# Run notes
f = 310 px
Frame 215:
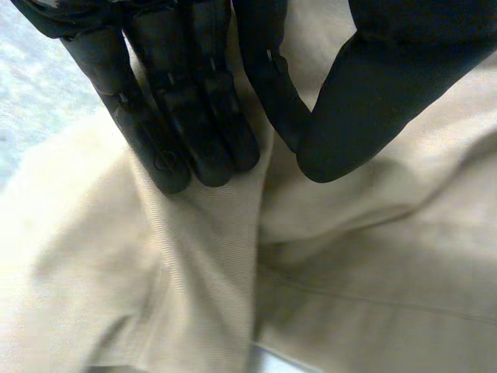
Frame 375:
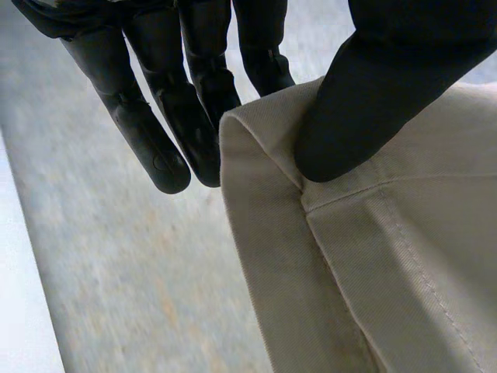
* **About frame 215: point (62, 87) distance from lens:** 52.3 cm.
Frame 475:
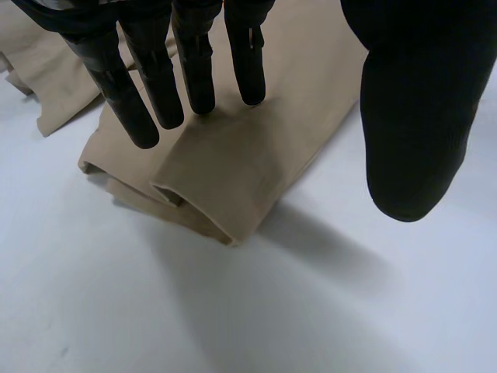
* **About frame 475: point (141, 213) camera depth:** 19.6 cm.
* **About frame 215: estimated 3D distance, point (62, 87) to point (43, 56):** 5.2 cm.
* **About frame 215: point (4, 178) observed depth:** 51.7 cm.
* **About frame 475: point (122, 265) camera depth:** 17.7 cm.
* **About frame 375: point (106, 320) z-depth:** 63.9 cm.
